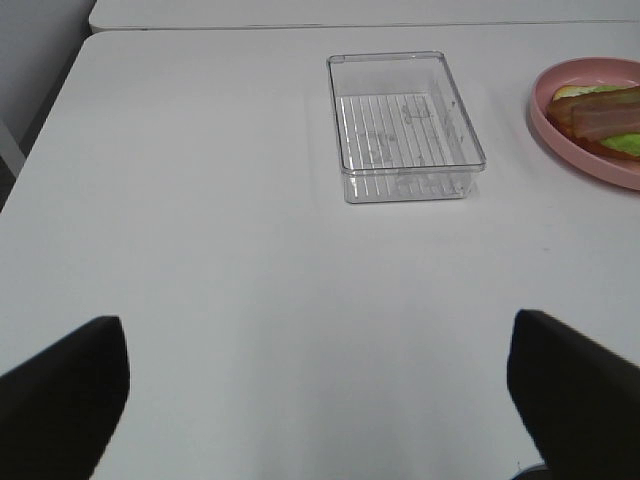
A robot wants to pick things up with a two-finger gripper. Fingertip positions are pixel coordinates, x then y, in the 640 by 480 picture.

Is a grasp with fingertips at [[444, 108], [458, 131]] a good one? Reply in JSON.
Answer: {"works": false, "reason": "too_narrow"}

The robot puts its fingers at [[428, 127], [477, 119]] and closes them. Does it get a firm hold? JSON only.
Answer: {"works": true}

